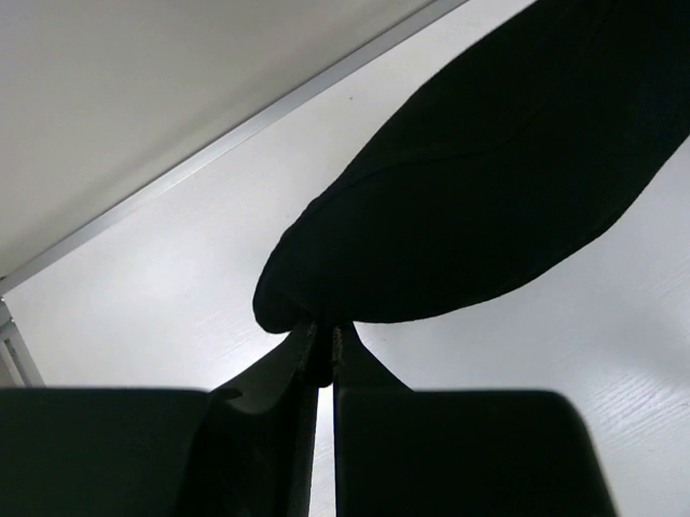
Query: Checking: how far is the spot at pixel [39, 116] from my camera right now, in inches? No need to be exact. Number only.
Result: 13
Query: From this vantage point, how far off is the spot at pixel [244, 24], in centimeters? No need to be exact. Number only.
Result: 37
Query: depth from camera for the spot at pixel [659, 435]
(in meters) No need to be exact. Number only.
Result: 0.43
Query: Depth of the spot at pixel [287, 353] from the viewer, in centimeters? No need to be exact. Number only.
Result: 10
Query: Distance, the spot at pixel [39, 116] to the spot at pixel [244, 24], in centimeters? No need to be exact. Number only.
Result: 18
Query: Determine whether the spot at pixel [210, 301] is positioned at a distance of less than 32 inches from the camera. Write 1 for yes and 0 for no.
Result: 1
